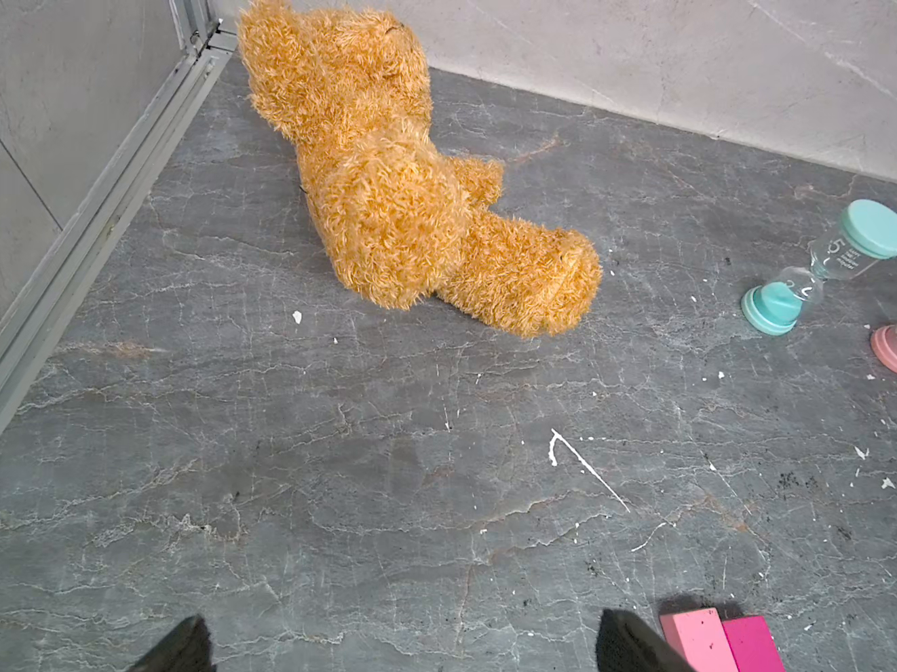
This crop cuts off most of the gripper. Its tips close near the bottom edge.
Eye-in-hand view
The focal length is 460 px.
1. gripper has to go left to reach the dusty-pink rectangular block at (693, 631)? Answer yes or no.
no
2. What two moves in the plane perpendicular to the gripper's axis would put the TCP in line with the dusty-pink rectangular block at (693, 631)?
Go 0.162 m right and 0.144 m down.
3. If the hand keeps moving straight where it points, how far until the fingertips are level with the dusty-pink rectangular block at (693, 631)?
0.111 m from the fingertips.
